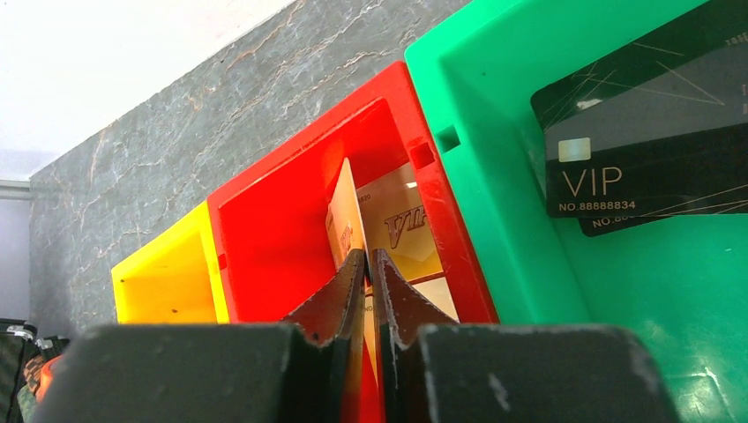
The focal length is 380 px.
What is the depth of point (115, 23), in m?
0.287
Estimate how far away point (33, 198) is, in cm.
63.1
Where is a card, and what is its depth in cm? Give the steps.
Pixel: (642, 116)
Endpoints: (637, 38), (664, 216)
Size in pixels = √((664 − 637)² + (216 − 38)²) = 180 px
Physical size ≈ 6.5 cm
Distance = focal length × physical size ÷ size in pixels = 380 × 6.5 ÷ 180 = 13.7 cm
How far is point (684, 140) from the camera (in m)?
0.128
